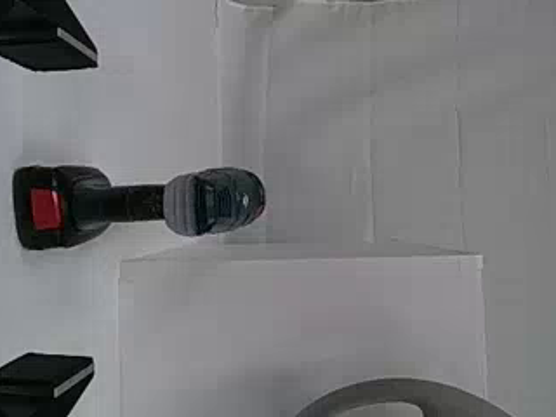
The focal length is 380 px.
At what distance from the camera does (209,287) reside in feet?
1.369

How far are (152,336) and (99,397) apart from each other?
75 millimetres

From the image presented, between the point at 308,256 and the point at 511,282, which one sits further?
the point at 511,282

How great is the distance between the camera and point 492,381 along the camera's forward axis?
0.946 meters

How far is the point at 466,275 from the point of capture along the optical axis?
0.403 m

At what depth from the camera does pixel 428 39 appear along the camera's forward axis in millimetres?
1012

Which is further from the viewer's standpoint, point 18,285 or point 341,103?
point 341,103

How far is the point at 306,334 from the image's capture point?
16.09 inches

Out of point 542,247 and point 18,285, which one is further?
point 542,247

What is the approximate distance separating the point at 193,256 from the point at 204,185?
247mm

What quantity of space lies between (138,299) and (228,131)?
672mm

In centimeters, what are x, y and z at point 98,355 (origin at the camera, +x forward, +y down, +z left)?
(37.7, 14.9, 18.2)

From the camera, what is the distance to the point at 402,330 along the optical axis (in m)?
0.404

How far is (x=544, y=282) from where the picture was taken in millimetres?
958

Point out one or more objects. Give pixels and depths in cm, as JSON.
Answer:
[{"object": "drill", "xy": [216, 202], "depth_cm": 24.9}]

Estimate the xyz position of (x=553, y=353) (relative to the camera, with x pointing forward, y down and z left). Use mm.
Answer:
(945, 371, -704)

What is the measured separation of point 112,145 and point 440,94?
2.900 ft

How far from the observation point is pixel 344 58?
40.11 inches
